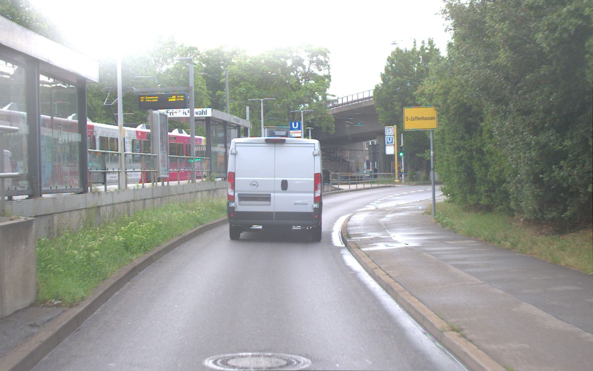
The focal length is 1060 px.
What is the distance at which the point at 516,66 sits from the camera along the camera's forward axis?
16844mm

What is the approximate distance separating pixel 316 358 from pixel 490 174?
17.4m

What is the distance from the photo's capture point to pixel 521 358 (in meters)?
7.90

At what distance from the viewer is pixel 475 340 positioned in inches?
348

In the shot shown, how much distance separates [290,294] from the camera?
13.1 metres

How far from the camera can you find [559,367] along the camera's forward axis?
7512 millimetres

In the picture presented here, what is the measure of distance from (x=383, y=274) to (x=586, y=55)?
4402 mm

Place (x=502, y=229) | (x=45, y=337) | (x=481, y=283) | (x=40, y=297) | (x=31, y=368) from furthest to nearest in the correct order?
(x=502, y=229)
(x=481, y=283)
(x=40, y=297)
(x=45, y=337)
(x=31, y=368)

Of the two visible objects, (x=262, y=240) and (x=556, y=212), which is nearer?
(x=556, y=212)

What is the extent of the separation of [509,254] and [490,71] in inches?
148

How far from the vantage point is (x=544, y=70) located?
1754 centimetres

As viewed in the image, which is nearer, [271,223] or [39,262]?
[39,262]

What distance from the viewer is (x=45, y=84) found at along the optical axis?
17.9 m

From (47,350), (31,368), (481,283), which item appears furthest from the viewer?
(481,283)

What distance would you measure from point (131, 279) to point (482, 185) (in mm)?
14861

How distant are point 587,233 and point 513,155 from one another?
4.11 metres

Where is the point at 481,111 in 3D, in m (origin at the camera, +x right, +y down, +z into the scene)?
(4.63, -1.74, 26.30)

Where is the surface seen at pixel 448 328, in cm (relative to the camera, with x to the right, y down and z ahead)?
(140, 132, 958)

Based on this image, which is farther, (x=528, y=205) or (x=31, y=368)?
(x=528, y=205)

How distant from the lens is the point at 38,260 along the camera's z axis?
1046 cm

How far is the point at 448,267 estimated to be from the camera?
14943mm

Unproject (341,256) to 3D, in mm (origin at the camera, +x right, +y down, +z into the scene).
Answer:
(842, 1339, 19023)

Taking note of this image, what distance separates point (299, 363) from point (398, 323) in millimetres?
2539
